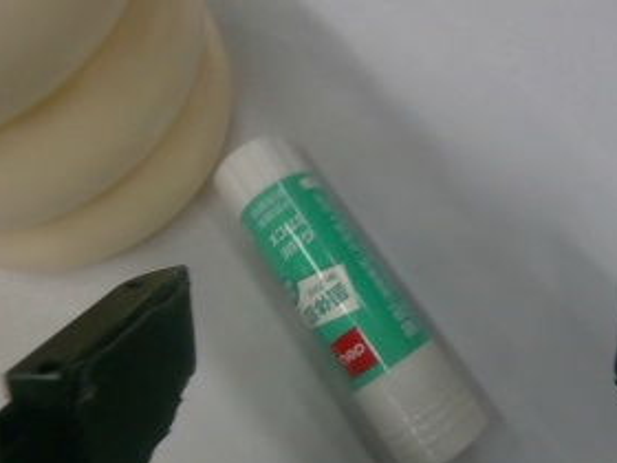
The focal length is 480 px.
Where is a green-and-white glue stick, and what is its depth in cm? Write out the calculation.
Location: (353, 300)
Edges: (247, 144), (455, 456)
Size in pixels = √((455 - 247)² + (456 - 144)²) = 375 px
Real size ≈ 9.5 cm
Distance from the camera = focal length · real size / size in pixels = 480 · 9.5 / 375 = 12.2 cm
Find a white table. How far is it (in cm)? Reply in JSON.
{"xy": [576, 133], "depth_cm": 15.9}
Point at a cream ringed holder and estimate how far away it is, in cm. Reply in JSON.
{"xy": [56, 144], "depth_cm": 8.7}
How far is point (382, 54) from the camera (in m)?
0.163
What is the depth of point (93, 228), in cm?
11.8
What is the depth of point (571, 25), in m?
0.169
